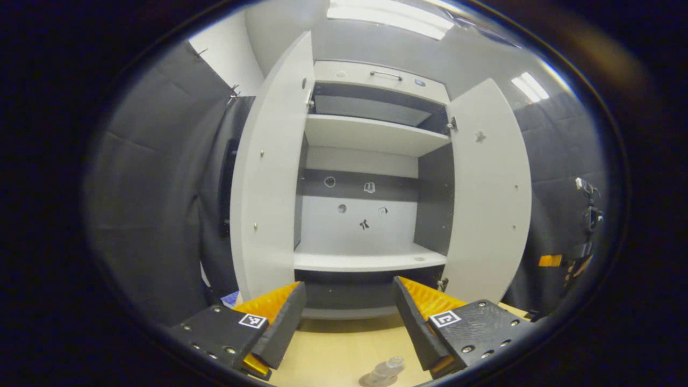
Camera distance of the white cabinet at (371,134)? Report lengths in inches. Answer "not visible" if you can't see it. -> 22.1 inches, roughly.
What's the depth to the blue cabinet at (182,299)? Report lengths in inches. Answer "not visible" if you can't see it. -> not visible
